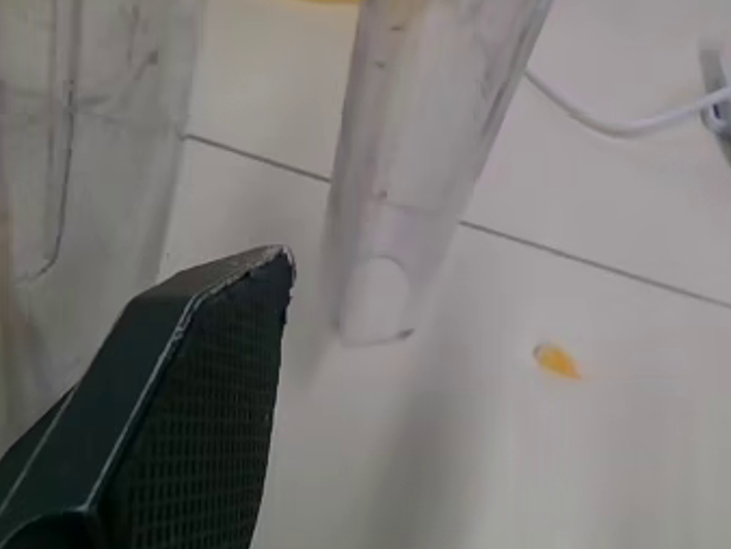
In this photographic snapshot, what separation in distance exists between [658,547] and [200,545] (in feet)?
0.567

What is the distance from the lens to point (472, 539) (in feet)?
0.679

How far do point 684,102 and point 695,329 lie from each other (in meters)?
0.144

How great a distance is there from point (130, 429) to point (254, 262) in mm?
34

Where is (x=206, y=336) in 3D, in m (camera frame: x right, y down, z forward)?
(-0.014, 0.005, 0.077)

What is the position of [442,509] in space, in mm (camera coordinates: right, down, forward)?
(19, 57, 210)

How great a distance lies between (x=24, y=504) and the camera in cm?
6.1

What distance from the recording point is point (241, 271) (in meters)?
0.090

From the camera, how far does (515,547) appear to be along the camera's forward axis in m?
0.207

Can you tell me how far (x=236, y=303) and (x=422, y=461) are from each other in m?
0.142

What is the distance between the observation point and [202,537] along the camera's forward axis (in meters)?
0.075

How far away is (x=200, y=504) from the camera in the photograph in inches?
2.94

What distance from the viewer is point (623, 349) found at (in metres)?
0.260

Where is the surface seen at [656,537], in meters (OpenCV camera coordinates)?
(0.075, 0.068, 0.218)

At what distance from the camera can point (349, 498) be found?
207 mm

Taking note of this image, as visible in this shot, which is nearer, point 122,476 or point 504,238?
point 122,476

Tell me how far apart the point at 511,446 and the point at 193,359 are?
0.547ft

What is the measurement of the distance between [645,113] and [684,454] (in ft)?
0.574

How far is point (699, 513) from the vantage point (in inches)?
8.85
